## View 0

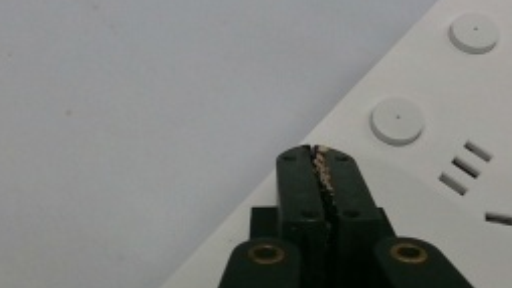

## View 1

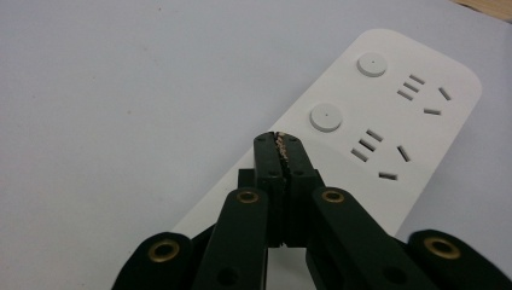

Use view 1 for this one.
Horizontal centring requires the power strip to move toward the left.
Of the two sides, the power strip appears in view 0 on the right.
